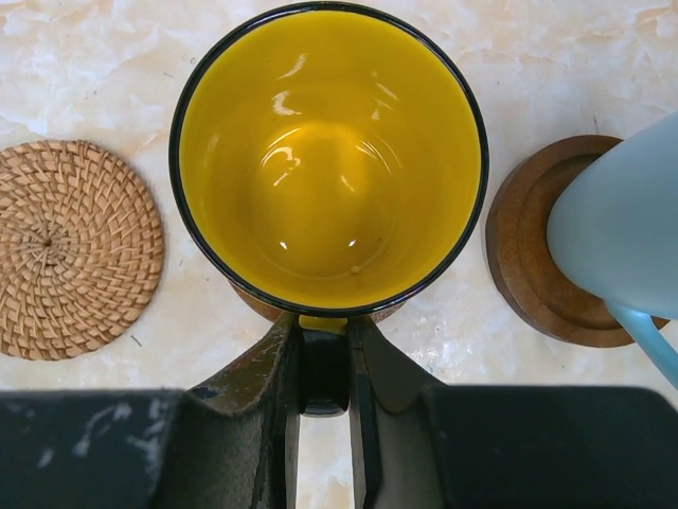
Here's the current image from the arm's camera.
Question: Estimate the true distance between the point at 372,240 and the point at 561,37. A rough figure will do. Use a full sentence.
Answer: distance from the point at 372,240 to the point at 561,37 is roughly 7 inches

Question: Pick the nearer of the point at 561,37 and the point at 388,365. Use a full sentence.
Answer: Of the two, the point at 561,37 and the point at 388,365, the one nearest the camera is the point at 388,365.

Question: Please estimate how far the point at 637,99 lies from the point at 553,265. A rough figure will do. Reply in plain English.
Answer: Straight-line distance, the point at 637,99 to the point at 553,265: 4 inches.

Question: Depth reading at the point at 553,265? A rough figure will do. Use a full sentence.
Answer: As far as I can tell, the point at 553,265 is 8 inches from the camera.

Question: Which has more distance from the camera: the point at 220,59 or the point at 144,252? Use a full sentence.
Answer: Ranking the point at 144,252 and the point at 220,59 by depth, the farther comes out as the point at 144,252.

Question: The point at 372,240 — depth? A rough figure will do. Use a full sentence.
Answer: Relative to the camera, the point at 372,240 sits at a depth of 7 inches.

